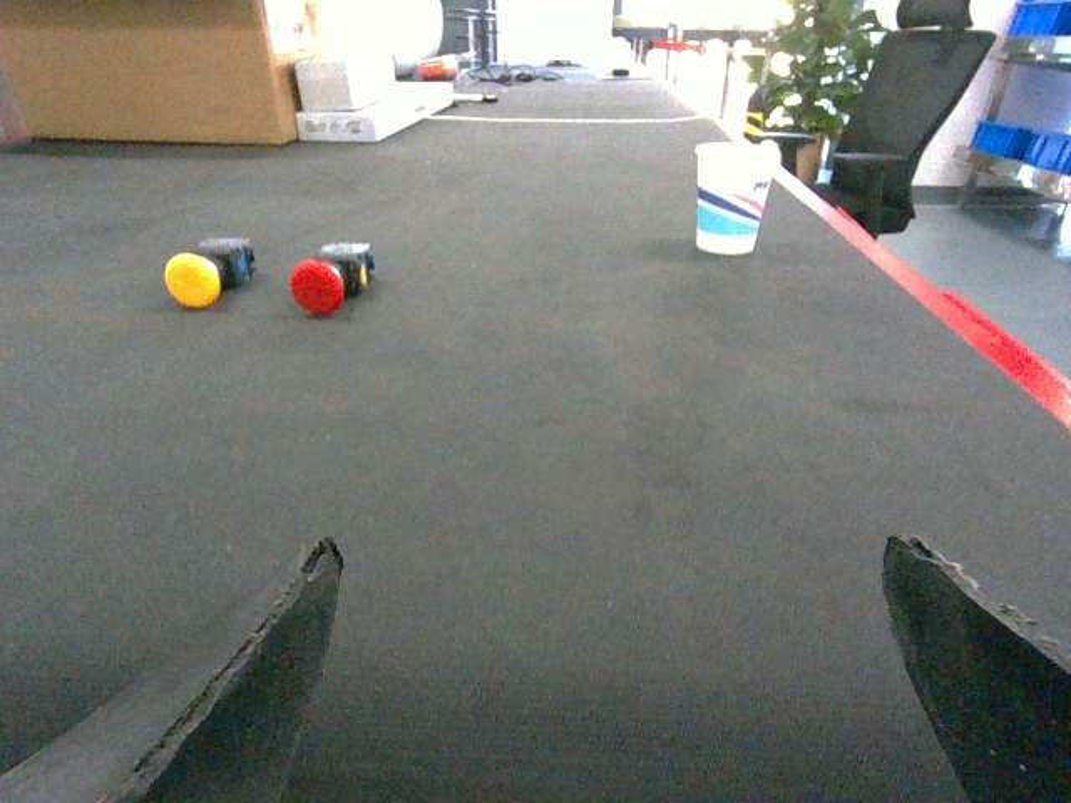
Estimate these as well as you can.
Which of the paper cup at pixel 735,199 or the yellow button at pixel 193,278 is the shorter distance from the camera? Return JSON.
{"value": "yellow button"}
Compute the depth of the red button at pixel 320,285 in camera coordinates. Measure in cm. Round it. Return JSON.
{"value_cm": 49}
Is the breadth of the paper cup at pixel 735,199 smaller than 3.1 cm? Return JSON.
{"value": false}
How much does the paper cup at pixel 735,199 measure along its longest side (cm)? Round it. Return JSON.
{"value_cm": 10}
